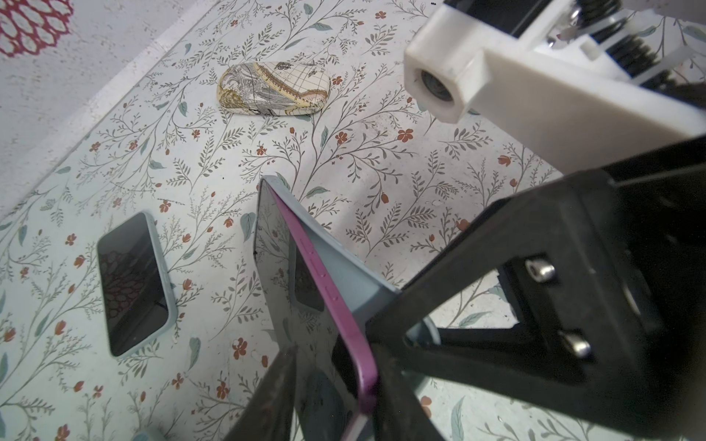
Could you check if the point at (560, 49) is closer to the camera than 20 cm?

Yes.

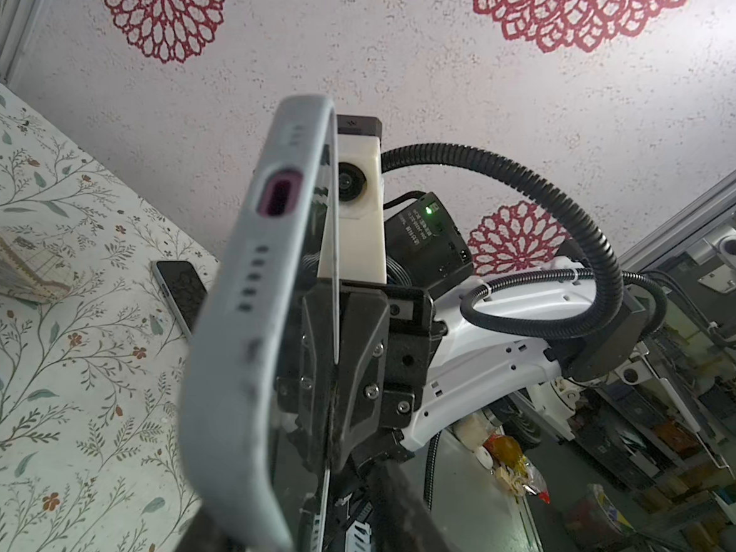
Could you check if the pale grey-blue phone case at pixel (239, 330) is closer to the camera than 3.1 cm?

No.

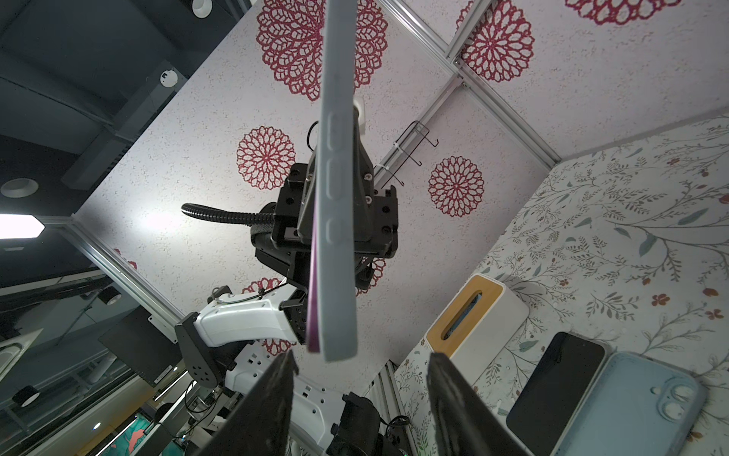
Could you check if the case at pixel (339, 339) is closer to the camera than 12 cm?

Yes.

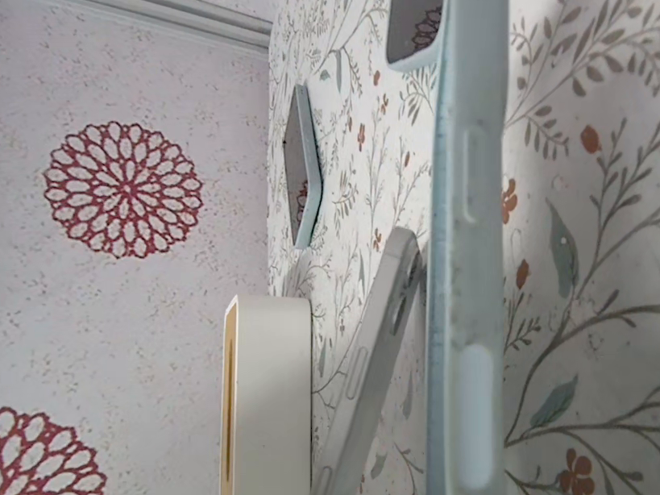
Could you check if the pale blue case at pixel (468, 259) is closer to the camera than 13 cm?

Yes.

